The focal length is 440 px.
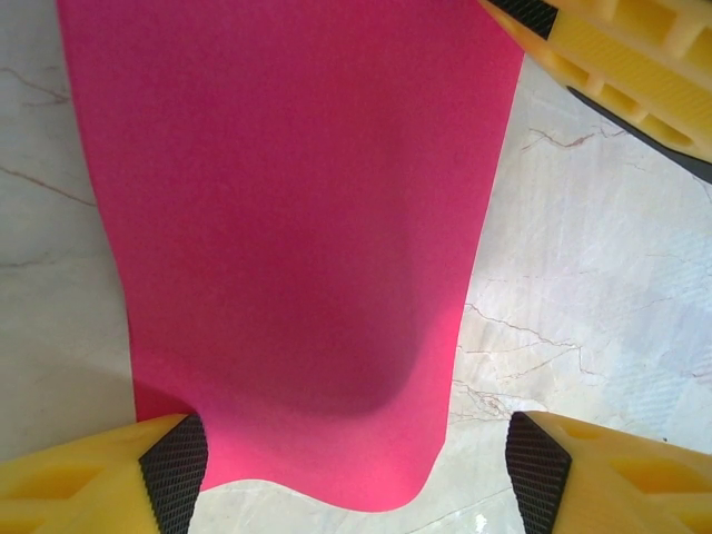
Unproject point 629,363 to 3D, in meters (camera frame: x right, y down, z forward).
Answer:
(0.137, 0.046, 0.212)

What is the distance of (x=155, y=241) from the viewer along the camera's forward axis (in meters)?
0.074

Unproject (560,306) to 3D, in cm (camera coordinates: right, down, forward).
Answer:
(7.5, 1.4, 15.5)

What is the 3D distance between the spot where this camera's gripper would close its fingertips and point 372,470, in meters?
0.045

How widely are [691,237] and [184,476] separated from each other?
0.223m

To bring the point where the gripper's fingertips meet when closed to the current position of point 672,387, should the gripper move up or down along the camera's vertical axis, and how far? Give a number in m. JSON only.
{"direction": "down", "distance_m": 0.038}

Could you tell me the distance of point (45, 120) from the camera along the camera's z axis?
0.060 metres

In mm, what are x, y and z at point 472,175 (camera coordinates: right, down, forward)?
(30, -23, 107)

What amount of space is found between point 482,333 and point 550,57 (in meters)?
0.078

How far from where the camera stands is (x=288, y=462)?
0.111m

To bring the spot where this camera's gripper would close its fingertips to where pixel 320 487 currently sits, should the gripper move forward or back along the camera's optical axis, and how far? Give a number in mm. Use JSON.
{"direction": "forward", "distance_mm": 29}

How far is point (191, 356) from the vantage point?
8.5cm

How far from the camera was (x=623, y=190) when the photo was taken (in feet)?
0.488

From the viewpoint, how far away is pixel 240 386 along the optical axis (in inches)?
3.68

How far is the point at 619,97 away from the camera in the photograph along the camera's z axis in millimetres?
89

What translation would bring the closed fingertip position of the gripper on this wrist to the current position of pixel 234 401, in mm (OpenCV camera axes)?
(-26, -6, 1)

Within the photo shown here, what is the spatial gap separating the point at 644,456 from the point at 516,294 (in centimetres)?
7.2

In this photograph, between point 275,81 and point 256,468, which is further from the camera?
point 256,468

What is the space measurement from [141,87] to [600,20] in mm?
68

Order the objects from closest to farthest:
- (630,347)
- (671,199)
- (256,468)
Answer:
(256,468) < (671,199) < (630,347)

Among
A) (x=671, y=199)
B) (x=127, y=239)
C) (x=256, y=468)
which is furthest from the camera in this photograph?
(x=671, y=199)

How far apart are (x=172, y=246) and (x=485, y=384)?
11.4 centimetres

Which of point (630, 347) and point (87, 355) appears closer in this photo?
point (87, 355)

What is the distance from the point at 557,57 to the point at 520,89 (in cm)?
1.4

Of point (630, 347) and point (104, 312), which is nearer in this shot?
point (104, 312)

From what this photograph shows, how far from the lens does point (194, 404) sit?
0.295ft

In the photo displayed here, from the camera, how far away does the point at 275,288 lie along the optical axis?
89 mm
